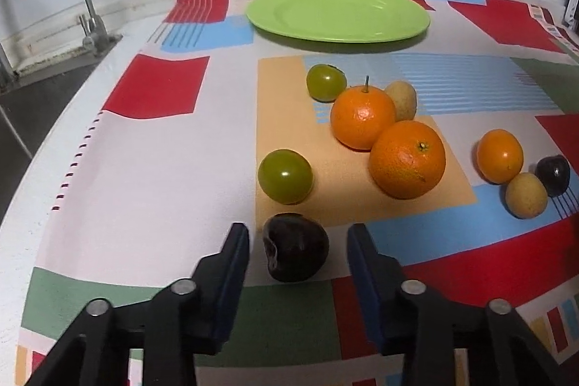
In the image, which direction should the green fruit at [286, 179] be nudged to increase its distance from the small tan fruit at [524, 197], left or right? Left.
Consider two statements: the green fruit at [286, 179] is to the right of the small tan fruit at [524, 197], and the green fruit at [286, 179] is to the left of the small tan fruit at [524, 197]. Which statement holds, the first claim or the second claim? The second claim.
